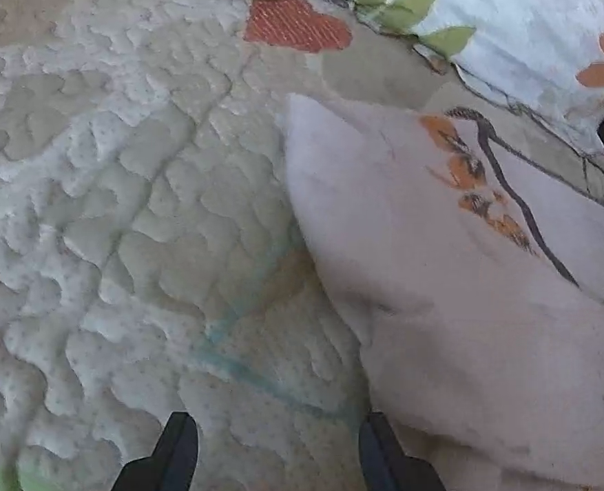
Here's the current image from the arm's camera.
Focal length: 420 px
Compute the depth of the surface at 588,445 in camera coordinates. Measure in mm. 169 mm
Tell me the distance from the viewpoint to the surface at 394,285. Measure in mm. 181 mm
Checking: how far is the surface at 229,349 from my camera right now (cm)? 15.6 cm
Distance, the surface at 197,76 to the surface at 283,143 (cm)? 6.5 cm
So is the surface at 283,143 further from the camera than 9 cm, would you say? Yes
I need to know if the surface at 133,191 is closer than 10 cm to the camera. No
